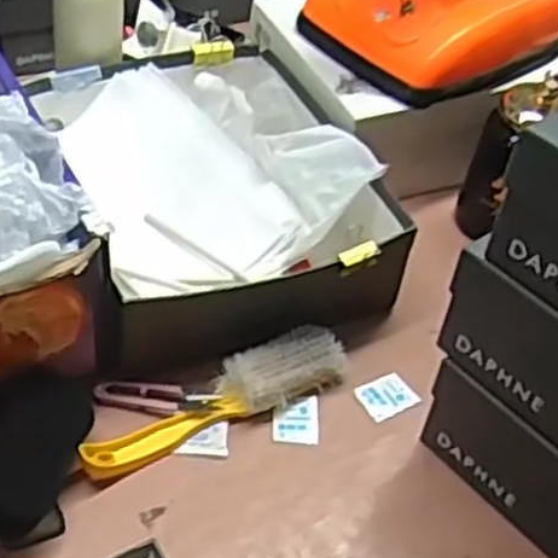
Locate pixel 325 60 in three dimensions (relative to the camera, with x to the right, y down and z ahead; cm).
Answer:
(4.1, -20.1, 89.4)

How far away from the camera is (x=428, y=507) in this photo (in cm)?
70.5

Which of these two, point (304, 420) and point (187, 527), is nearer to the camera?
point (187, 527)

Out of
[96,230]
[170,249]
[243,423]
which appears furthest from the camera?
[170,249]

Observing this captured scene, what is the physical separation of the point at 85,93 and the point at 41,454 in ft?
1.28

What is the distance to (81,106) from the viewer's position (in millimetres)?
899

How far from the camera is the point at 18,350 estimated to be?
67.8 centimetres

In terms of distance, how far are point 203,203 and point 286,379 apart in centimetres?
20.8

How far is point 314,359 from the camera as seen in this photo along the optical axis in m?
0.75

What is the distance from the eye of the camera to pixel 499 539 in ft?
2.27

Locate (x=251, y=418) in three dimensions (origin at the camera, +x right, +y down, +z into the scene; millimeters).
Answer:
(-22, 110, 738)

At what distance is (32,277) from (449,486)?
0.35 metres

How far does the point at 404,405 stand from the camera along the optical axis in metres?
0.77

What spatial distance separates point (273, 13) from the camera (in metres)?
0.95

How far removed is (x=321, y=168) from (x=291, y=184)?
3.0 centimetres

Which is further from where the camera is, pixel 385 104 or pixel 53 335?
pixel 385 104

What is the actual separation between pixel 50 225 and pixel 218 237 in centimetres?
23.1

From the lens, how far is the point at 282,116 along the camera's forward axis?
911 millimetres

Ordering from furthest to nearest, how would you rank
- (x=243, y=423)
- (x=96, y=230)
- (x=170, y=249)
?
(x=170, y=249)
(x=243, y=423)
(x=96, y=230)

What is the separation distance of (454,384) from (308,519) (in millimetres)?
143

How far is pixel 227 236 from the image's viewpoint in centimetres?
85.1

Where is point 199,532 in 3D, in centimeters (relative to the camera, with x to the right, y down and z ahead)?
(-5.7, 18.2, 66.5)
